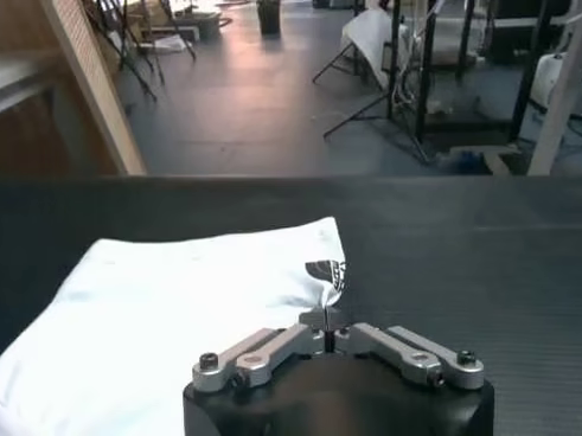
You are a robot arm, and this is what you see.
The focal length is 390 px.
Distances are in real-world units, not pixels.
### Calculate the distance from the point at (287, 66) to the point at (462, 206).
342.9 centimetres

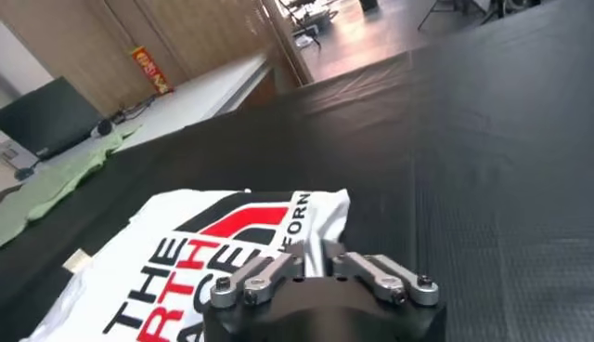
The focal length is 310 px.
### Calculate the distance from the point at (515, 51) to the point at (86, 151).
123.6 centimetres

